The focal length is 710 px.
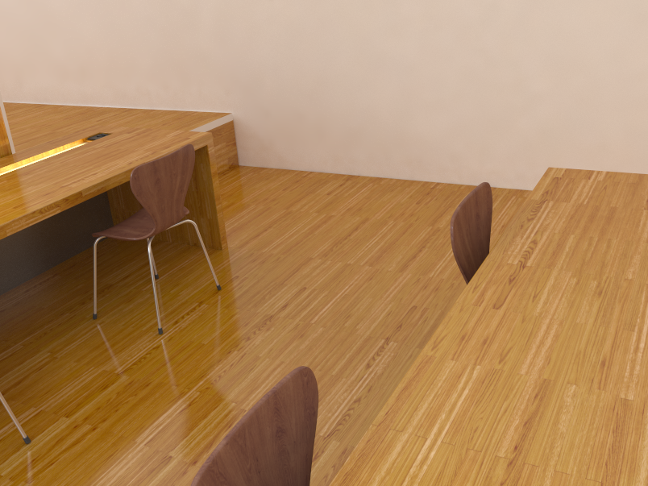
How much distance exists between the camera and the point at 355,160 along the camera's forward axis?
4.59 m

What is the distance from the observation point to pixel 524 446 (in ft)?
4.04

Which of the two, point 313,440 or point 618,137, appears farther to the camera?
point 618,137

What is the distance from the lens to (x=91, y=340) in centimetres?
291

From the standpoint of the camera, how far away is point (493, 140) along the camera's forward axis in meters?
4.11

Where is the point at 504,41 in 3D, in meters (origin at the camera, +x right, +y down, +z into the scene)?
(0.98, -1.10, 3.87)

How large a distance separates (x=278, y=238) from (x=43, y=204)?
1.36 metres

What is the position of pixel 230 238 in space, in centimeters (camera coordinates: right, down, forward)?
(-50, -3, 380)

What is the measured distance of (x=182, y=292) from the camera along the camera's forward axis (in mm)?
3252

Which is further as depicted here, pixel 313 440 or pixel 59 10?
pixel 59 10

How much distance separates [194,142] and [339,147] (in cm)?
145

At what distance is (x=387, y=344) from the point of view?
8.87ft

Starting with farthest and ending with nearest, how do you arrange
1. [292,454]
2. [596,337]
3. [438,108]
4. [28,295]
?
[438,108]
[28,295]
[596,337]
[292,454]

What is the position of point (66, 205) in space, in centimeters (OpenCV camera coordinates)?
(-98, -14, 272)

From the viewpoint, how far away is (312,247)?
361 cm

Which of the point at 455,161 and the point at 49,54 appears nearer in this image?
the point at 455,161

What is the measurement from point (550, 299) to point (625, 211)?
636 millimetres

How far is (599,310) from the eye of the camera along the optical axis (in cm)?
163

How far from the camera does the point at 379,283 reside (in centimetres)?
318

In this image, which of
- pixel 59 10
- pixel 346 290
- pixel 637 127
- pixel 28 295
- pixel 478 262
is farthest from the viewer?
pixel 59 10

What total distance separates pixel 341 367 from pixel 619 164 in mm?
2162

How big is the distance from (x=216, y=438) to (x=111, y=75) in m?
3.73

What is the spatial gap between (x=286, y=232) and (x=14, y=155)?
1.38 m
